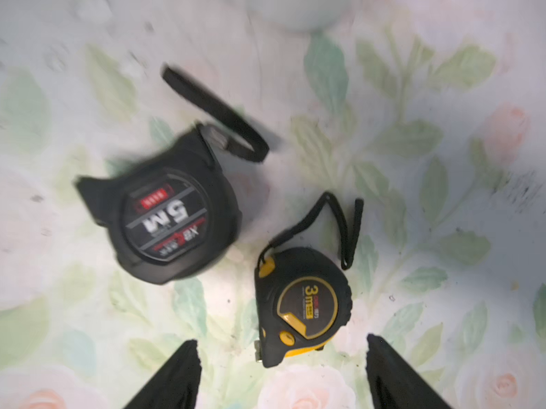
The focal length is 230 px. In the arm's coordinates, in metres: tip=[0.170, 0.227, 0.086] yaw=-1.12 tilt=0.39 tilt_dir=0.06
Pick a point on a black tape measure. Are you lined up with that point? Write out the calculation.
Black tape measure: at (302, 290)
Where the gripper would land: (266, 296)
Offset right in the picture: about 0.021 m
Offset up in the picture: about 0.003 m
Picture right, in the arm's axes = (cos(yaw), sin(yaw)) = (cos(-1.12), sin(-1.12)) = (0.436, -0.900)
Picture up, in the arm's axes = (-sin(yaw), cos(yaw)) = (0.900, 0.436)
Move = offset right * picture right + offset up * picture up = 0.021 * (0.436, -0.900) + 0.003 * (0.900, 0.436) = (0.012, -0.018) m
New position = tip + move = (0.170, 0.227) + (0.012, -0.018) = (0.182, 0.209) m
Length of the move = sqrt(0.012^2 + (-0.018)^2) = 0.022 m
Lined up (within 0.02 m)? 0.022 >= 0.02, so no
